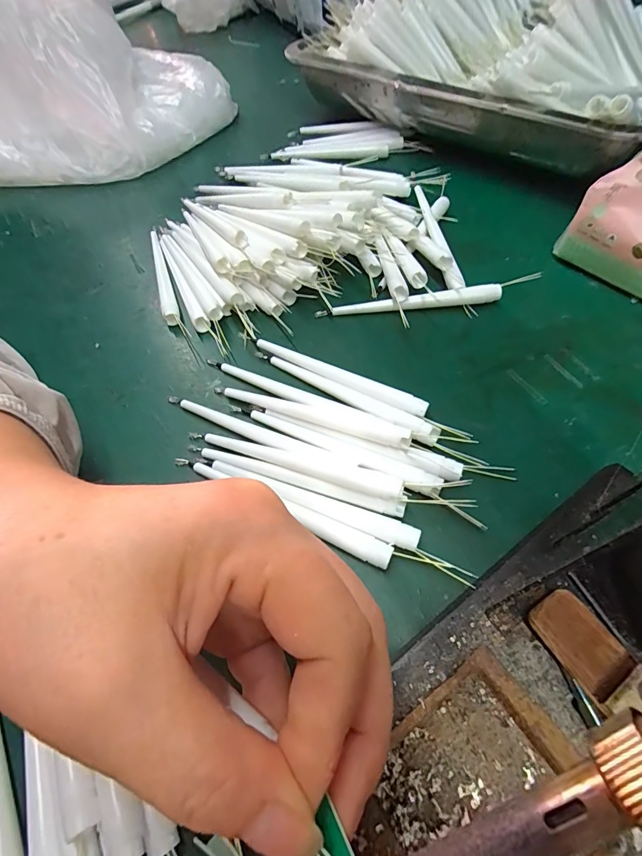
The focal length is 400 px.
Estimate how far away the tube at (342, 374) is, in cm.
24.1
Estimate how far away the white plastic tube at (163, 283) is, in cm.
30.4
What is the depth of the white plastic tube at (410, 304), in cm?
27.4
